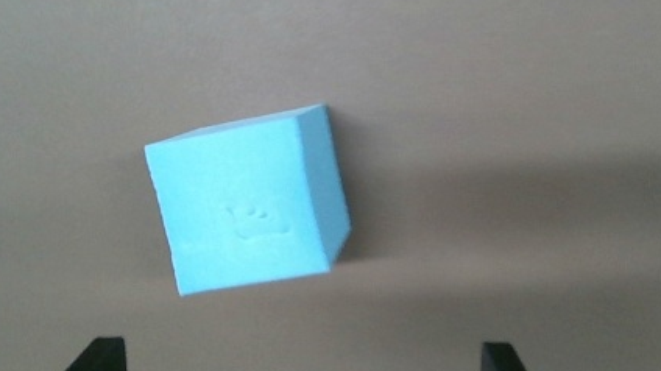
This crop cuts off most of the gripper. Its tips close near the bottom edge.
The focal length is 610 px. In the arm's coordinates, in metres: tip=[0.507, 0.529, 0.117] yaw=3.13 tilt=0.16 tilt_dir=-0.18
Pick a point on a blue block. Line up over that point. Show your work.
Blue block: at (253, 203)
Going straight down, the gripper lands at: (363, 238)
Offset right in the picture: about -0.032 m
Offset up in the picture: about 0.029 m
Picture right, in the arm's axes = (cos(yaw), sin(yaw)) = (cos(3.13), sin(3.13)) = (-1.000, 0.012)
Picture up, in the arm's axes = (-sin(yaw), cos(yaw)) = (-0.012, -1.000)
Move = offset right * picture right + offset up * picture up = -0.032 * (-1.000, 0.012) + 0.029 * (-0.012, -1.000) = (0.032, -0.029) m
New position = tip + move = (0.507, 0.529) + (0.032, -0.029) = (0.539, 0.500) m
Length of the move = sqrt(0.032^2 + (-0.029)^2) = 0.043 m
Lined up before the move (within 0.02 m)? 0.043 >= 0.02, so no
